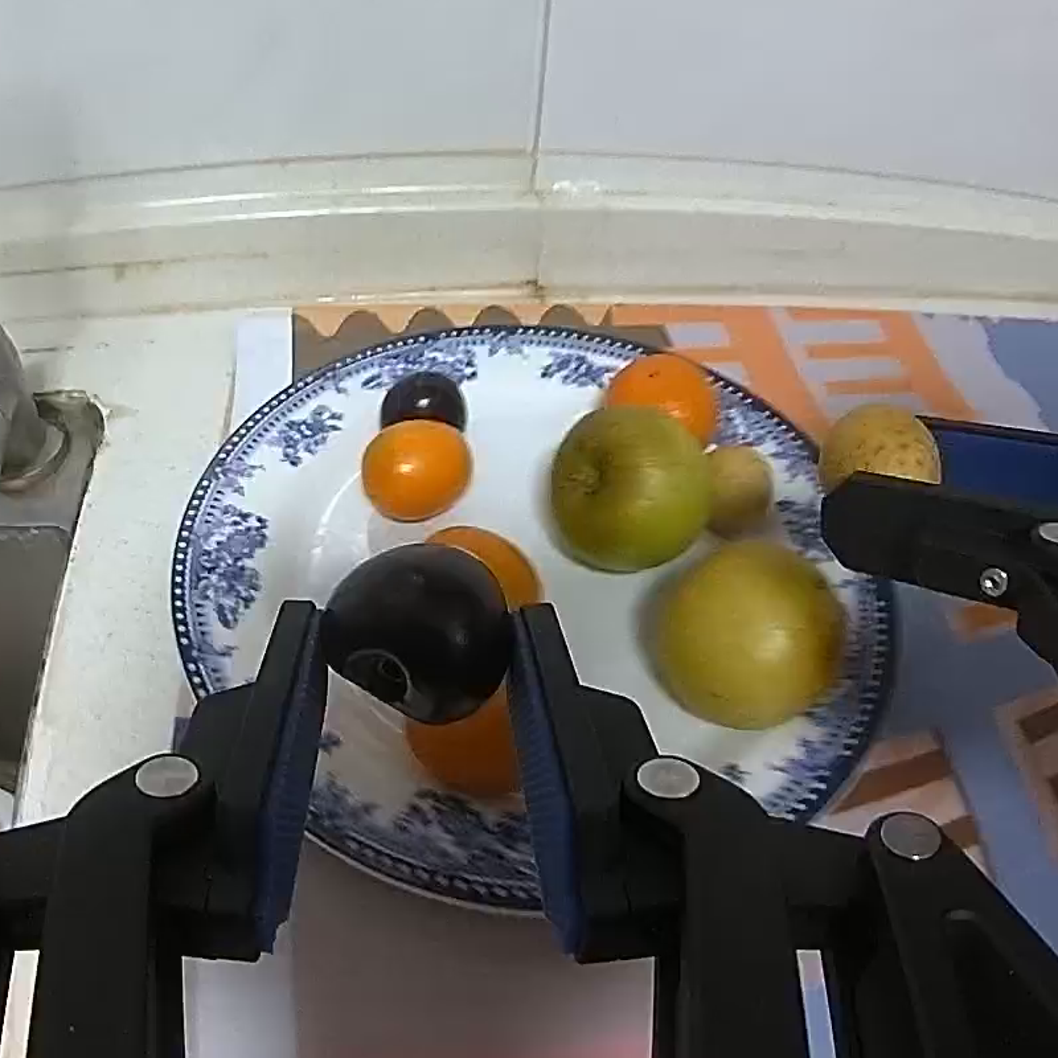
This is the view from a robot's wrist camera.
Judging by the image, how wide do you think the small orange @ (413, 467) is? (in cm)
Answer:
The small orange @ (413, 467): about 3.4 cm.
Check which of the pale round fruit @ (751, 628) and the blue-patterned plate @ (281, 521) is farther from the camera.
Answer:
That would be the blue-patterned plate.
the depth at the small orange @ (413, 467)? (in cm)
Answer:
About 24.3 cm from the camera.
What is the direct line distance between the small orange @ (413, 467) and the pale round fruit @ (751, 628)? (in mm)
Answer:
It comes to 110 mm.
